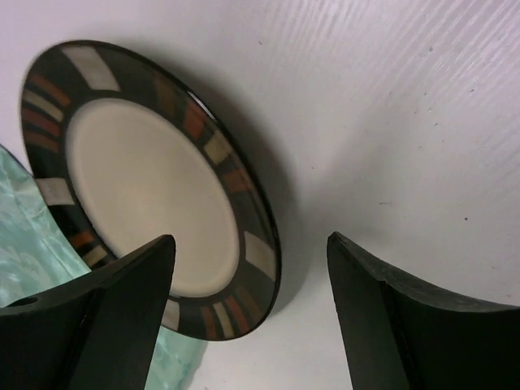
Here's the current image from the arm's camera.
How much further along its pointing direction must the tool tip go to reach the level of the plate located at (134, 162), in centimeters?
About 8.1 cm, forward only.
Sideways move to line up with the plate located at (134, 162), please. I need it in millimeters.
83 mm to the left or so.
